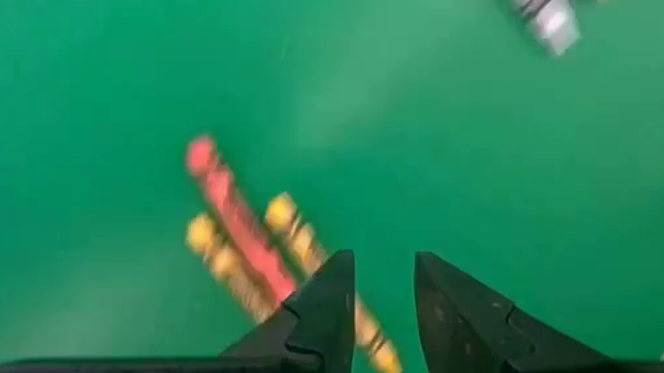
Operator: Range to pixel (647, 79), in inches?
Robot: 7.1 inches
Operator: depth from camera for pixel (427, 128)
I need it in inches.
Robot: 6.7 inches
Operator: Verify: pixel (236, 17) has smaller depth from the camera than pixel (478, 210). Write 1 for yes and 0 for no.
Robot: 1
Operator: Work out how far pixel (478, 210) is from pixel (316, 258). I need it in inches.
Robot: 2.8 inches
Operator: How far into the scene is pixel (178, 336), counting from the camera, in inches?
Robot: 6.6 inches
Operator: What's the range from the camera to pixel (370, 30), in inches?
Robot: 6.2 inches
